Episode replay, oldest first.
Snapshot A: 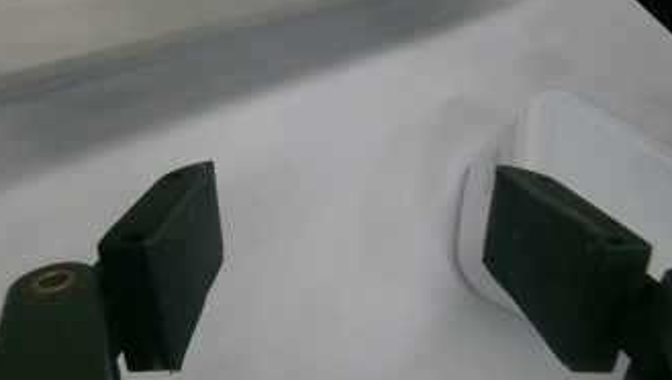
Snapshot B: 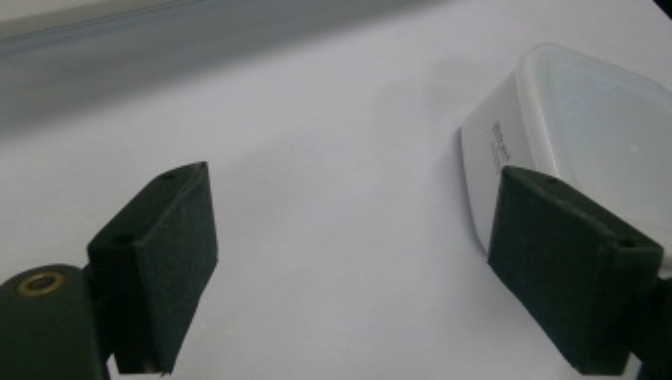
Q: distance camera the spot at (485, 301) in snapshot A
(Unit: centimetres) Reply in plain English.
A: 24.0 cm from the camera.
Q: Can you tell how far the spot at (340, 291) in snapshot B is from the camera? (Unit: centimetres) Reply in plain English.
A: Roughly 20.0 cm from the viewpoint.
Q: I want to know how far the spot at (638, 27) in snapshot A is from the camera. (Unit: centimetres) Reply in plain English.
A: Depth: 47.4 cm.
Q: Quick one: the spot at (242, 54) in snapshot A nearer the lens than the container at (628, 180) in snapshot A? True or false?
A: False
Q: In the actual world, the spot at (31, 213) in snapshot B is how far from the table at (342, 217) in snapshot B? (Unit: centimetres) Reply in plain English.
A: That's roughly 13.0 cm.
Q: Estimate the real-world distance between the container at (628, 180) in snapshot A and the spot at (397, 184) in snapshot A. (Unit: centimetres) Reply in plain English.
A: About 11.6 cm apart.
